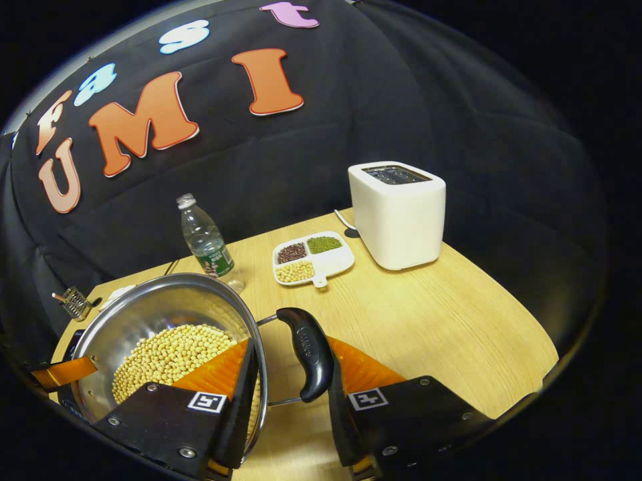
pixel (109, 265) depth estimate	503 mm
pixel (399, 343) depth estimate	225 mm
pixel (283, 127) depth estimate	513 mm
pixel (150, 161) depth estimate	425 mm
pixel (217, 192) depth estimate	547 mm
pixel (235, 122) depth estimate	465 mm
